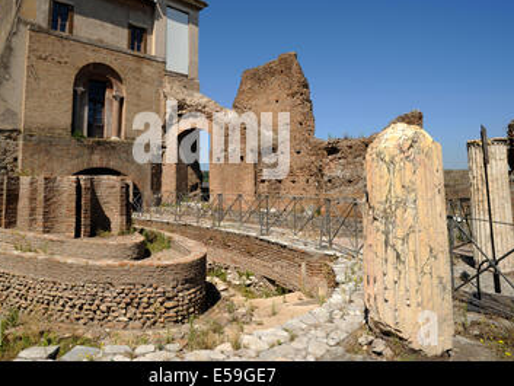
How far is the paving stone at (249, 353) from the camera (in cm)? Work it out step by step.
Edge pixels: (237, 353), (258, 353)
Real span: about 19.8 cm
Span in the image = 258 - 237 = 21 px
Focal length: about 350 px
Depth = focal length * real span / span in the image = 350 * 19.8 / 21 = 330.0 cm
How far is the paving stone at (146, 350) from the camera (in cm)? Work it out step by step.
Edge pixels: (133, 352), (157, 348)
Real span: about 26.5 cm
Span in the image = sqrt((157 - 133)^2 + (352 - 348)^2) = 24 px
Depth = focal length * real span / span in the image = 350 * 26.5 / 24 = 386.5 cm
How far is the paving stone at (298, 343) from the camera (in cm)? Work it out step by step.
Edge pixels: (290, 343), (309, 343)
Real span: about 18.9 cm
Span in the image = 309 - 290 = 19 px
Depth = focal length * real span / span in the image = 350 * 18.9 / 19 = 348.2 cm
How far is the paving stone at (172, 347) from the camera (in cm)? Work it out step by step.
Edge pixels: (163, 347), (182, 347)
Real span: about 20.6 cm
Span in the image = 182 - 163 = 19 px
Depth = focal length * real span / span in the image = 350 * 20.6 / 19 = 379.5 cm
